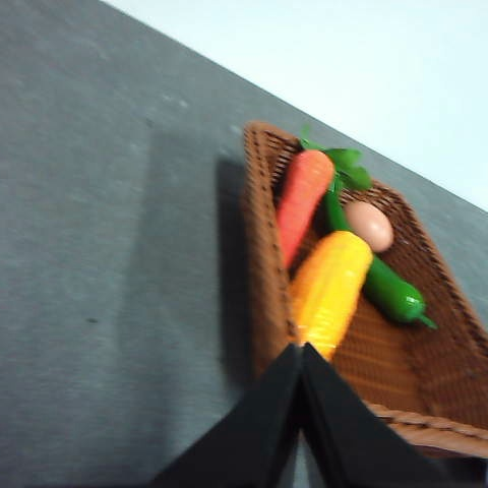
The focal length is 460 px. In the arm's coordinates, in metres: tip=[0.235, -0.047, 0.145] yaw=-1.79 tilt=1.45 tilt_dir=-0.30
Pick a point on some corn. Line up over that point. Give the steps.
Corn: at (329, 290)
Where the gripper would land: below the image
Gap right in the image ~ 0.056 m
Gap up in the image ~ 0.148 m
Image right, in the arm's axes = (cos(yaw), sin(yaw)) = (cos(-1.79), sin(-1.79)) = (-0.217, -0.976)
Image up, in the arm's axes = (-sin(yaw), cos(yaw)) = (0.976, -0.217)
Move = gap right * image right + gap up * image up = 0.056 * (-0.217, -0.976) + 0.148 * (0.976, -0.217) = (0.132, -0.087) m
Goal = tip + move = (0.235, -0.047) + (0.132, -0.087) = (0.367, -0.134) m
Length of the move = sqrt(0.132**2 + (-0.087)**2) = 0.158 m
Lined up before moving (within 0.02 m)? 0.158 >= 0.02, so no
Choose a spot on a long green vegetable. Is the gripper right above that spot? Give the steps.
Long green vegetable: at (392, 294)
Where the gripper would land: below the image
Gap right in the image ~ 0.129 m
Gap up in the image ~ 0.213 m
Image right, in the arm's axes = (cos(yaw), sin(yaw)) = (cos(-1.79), sin(-1.79)) = (-0.217, -0.976)
Image up, in the arm's axes = (-sin(yaw), cos(yaw)) = (0.976, -0.217)
Move = gap right * image right + gap up * image up = 0.129 * (-0.217, -0.976) + 0.213 * (0.976, -0.217) = (0.180, -0.172) m
Goal = tip + move = (0.235, -0.047) + (0.180, -0.172) = (0.415, -0.219) m
Length of the move = sqrt(0.180**2 + (-0.172)**2) = 0.249 m
Lined up (within 0.02 m)? 0.249 >= 0.02, so no
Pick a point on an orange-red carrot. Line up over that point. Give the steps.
Orange-red carrot: at (304, 199)
Where the gripper would land: below the image
Gap right in the image ~ 0.034 m
Gap up in the image ~ 0.248 m
Image right, in the arm's axes = (cos(yaw), sin(yaw)) = (cos(-1.79), sin(-1.79)) = (-0.217, -0.976)
Image up, in the arm's axes = (-sin(yaw), cos(yaw)) = (0.976, -0.217)
Move = gap right * image right + gap up * image up = 0.034 * (-0.217, -0.976) + 0.248 * (0.976, -0.217) = (0.235, -0.087) m
Goal = tip + move = (0.235, -0.047) + (0.235, -0.087) = (0.470, -0.134) m
Length of the move = sqrt(0.235**2 + (-0.087)**2) = 0.251 m
Lined up before moving (within 0.02 m)? 0.251 >= 0.02, so no
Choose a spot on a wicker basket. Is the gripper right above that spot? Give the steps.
Wicker basket: at (455, 375)
Where the gripper would land: below the image
Gap right in the image ~ 0.178 m
Gap up in the image ~ 0.156 m
Image right, in the arm's axes = (cos(yaw), sin(yaw)) = (cos(-1.79), sin(-1.79)) = (-0.217, -0.976)
Image up, in the arm's axes = (-sin(yaw), cos(yaw)) = (0.976, -0.217)
Move = gap right * image right + gap up * image up = 0.178 * (-0.217, -0.976) + 0.156 * (0.976, -0.217) = (0.114, -0.208) m
Goal = tip + move = (0.235, -0.047) + (0.114, -0.208) = (0.349, -0.255) m
Length of the move = sqrt(0.114**2 + (-0.208)**2) = 0.237 m
Lined up (within 0.02 m)? 0.237 >= 0.02, so no
